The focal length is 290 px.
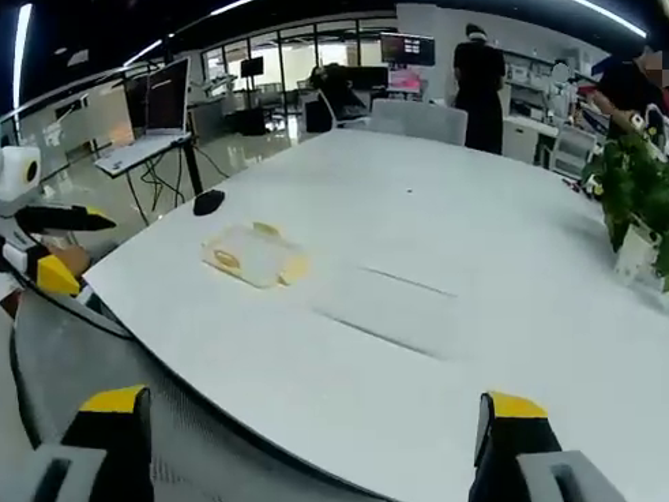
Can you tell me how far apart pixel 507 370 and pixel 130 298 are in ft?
1.833

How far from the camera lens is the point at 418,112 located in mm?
1136

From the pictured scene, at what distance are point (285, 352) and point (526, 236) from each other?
0.510 meters

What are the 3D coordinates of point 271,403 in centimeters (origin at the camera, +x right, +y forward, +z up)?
(-6.2, 26.2, -15.7)

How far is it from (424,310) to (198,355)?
0.295 meters

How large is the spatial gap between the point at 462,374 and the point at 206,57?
6858 mm

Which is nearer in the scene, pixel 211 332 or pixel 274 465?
pixel 274 465

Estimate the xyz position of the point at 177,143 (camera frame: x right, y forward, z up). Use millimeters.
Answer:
(-442, 693, 311)

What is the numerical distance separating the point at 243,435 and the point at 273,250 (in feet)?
0.999

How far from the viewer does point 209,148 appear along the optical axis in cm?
425.9

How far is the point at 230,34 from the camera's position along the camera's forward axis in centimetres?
441.6

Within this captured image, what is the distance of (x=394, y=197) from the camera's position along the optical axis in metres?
0.636

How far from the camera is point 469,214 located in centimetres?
56.9

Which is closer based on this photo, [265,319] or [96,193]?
[265,319]

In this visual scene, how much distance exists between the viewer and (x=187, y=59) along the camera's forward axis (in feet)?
2.000

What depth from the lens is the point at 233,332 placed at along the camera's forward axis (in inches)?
13.34

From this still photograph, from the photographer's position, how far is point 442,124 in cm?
110.9

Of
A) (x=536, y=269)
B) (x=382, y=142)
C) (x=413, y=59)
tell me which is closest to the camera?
(x=536, y=269)

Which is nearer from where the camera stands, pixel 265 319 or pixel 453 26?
pixel 265 319

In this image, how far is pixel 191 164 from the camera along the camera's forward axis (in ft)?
3.055

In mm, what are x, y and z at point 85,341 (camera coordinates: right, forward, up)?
(-283, 224, -105)

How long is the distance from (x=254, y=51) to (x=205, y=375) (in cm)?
614.5

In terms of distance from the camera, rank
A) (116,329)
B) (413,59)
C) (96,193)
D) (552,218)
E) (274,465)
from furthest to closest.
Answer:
(96,193)
(413,59)
(552,218)
(116,329)
(274,465)
